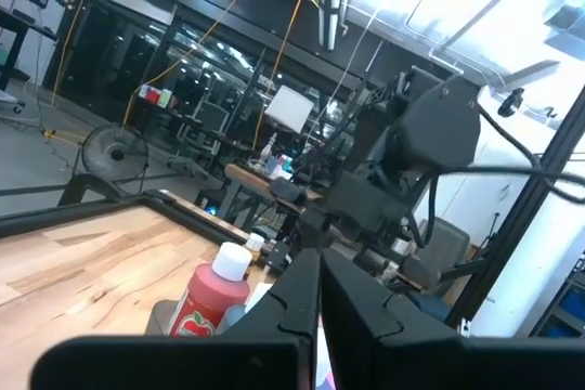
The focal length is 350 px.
The white cap located at (233, 258) measures 2.5 cm across.
The pink bottle located at (217, 291) has a depth from the camera of 26.3 cm.
Measured point to point, the white cap located at (233, 258) and the pink bottle located at (217, 291) are 2.8 cm apart.
